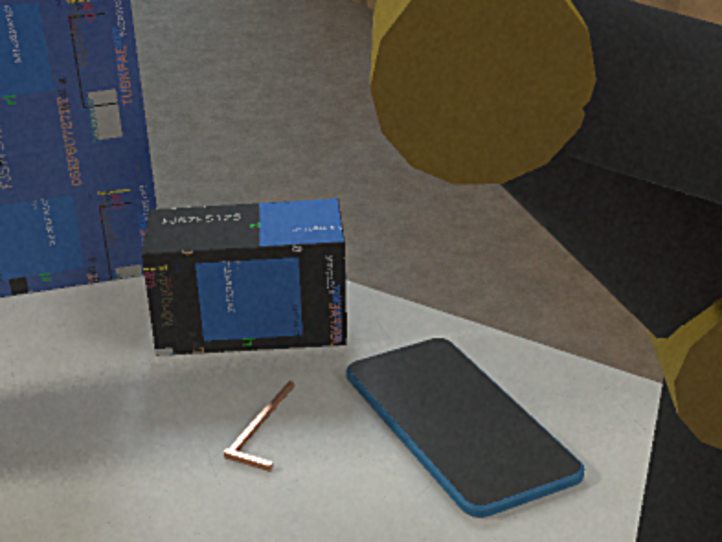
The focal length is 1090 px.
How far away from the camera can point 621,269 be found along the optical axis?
0.356m

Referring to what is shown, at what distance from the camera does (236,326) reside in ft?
2.265

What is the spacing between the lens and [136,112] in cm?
73.2

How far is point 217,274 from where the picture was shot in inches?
26.42

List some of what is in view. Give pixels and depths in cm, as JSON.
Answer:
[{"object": "box", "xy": [247, 276], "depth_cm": 67.3}, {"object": "phone", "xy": [463, 427], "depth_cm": 61.5}]

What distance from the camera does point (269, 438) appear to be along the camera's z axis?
0.621 meters

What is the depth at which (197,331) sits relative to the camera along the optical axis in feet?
2.263

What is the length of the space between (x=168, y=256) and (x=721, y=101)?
1.369 ft

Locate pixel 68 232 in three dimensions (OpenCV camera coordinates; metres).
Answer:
(-0.206, -0.027, 0.757)

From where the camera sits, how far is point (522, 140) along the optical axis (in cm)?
32.1

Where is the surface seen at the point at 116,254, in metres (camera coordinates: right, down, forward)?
(-0.176, -0.012, 0.776)

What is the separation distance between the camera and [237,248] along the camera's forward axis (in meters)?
0.664
